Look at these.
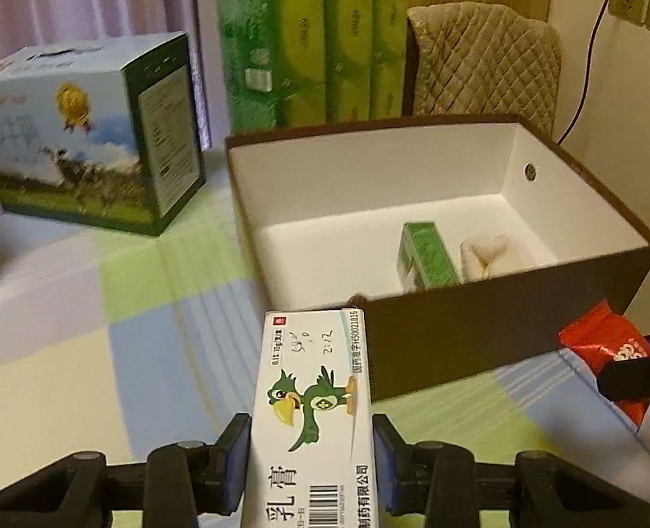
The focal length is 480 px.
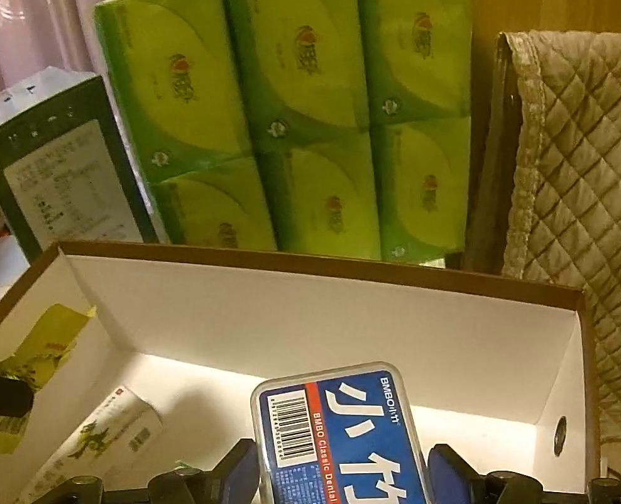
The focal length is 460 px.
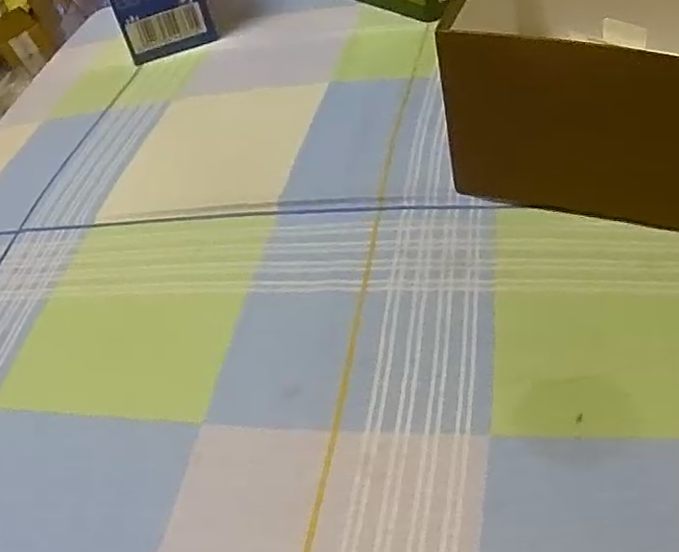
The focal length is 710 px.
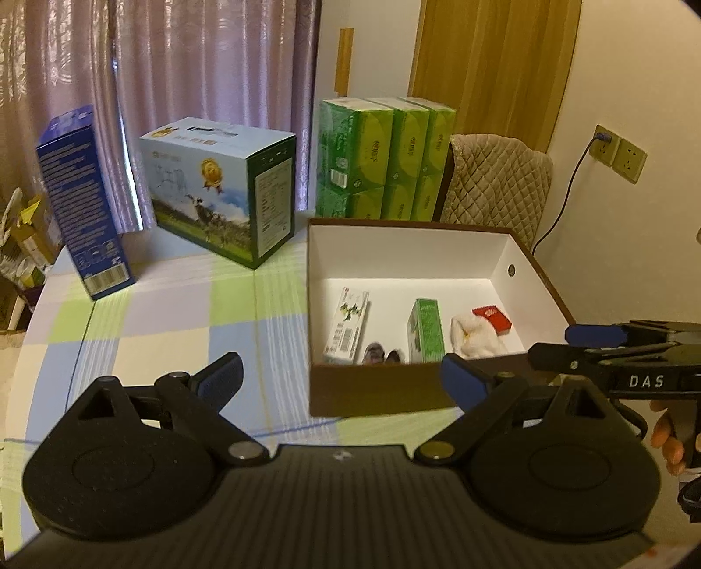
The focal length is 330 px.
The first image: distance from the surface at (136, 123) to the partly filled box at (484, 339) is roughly 371 millimetres
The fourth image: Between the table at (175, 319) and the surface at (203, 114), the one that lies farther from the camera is the surface at (203, 114).
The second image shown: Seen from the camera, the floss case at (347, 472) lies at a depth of 122 millimetres.
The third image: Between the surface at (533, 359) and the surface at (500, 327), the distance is 28 millimetres.
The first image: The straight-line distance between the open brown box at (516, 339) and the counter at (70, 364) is 387 millimetres.
